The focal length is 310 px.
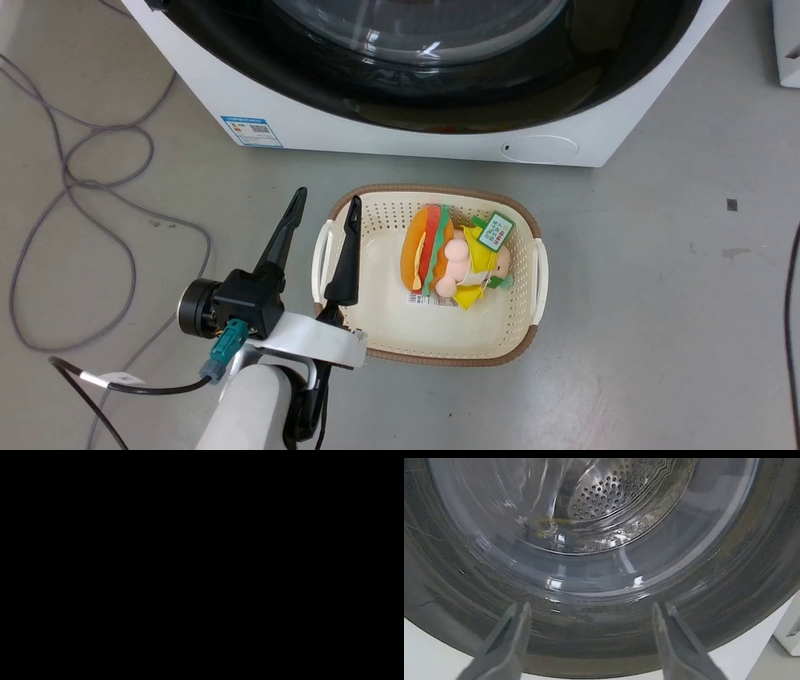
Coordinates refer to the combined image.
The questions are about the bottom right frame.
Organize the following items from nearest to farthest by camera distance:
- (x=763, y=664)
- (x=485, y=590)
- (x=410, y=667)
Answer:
(x=485, y=590) → (x=410, y=667) → (x=763, y=664)

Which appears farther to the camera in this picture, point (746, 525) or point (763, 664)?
point (763, 664)

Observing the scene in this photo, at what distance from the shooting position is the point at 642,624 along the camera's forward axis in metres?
0.372

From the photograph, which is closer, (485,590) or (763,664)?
(485,590)

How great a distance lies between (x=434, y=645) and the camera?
0.382m

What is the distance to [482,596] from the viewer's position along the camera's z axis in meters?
0.330

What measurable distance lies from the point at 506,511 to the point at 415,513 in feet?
0.297

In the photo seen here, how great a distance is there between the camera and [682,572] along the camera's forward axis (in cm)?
37.4

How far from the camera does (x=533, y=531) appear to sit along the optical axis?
0.368 m

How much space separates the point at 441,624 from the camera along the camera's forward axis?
32.1 cm

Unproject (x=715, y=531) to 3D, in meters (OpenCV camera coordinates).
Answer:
(0.129, -0.043, 0.361)

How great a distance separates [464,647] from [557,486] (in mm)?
209

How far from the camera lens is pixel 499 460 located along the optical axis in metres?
0.322

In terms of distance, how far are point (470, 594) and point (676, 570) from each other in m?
0.237

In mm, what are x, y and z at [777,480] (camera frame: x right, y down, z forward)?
(171, -87, 310)

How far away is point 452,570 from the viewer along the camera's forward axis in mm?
314

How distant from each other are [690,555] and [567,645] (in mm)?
183

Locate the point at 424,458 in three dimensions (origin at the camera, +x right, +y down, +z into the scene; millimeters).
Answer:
(-162, -101, 285)

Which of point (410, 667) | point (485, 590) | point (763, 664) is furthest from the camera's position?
point (763, 664)

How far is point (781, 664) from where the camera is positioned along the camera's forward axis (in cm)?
78.1

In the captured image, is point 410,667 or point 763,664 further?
point 763,664

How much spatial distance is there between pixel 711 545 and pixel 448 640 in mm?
315

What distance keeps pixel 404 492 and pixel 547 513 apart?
0.471 feet
